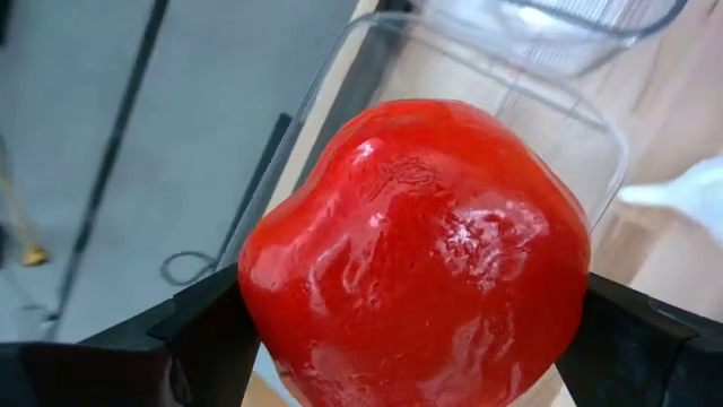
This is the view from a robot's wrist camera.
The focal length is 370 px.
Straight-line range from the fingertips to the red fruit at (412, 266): 4 centimetres.
